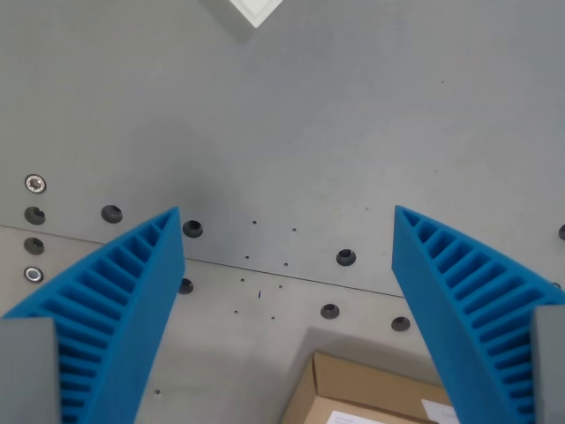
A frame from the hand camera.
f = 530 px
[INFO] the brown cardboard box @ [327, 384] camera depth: 19.3 inches
